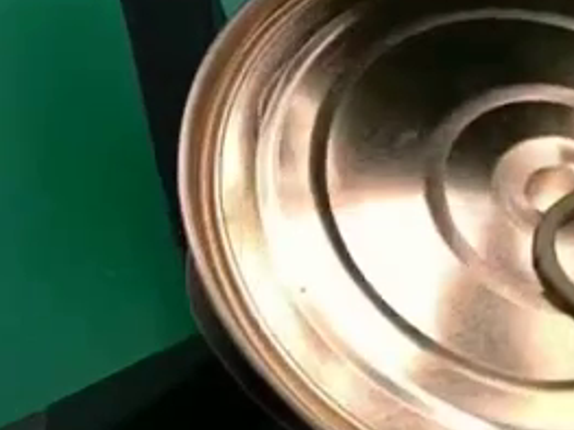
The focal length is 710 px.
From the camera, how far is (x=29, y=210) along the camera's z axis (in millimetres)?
133

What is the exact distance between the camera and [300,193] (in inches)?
3.09

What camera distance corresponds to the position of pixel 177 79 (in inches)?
4.42

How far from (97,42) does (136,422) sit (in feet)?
0.356

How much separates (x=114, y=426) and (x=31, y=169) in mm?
76

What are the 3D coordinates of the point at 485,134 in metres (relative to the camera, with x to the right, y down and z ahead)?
(0.024, -0.010, 0.083)

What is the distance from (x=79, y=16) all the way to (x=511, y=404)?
140 millimetres

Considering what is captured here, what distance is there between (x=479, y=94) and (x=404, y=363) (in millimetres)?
36

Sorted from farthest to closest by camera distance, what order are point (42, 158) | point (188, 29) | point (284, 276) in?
point (42, 158) > point (188, 29) > point (284, 276)

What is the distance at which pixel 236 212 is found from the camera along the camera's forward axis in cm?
7.6

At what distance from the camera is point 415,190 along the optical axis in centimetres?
7.9

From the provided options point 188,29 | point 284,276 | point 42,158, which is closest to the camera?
point 284,276

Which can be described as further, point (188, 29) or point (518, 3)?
point (188, 29)

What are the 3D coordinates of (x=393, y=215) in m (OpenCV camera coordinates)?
(0.012, 0.000, 0.078)

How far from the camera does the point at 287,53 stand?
0.086 meters

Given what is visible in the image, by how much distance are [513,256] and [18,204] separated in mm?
92

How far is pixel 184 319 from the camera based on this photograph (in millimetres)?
121

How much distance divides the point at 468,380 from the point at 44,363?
0.233 ft

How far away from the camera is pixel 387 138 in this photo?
83 millimetres

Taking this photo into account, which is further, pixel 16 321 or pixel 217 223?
pixel 16 321

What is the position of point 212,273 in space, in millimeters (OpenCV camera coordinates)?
(-7, 6, 73)

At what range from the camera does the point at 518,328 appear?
0.070m
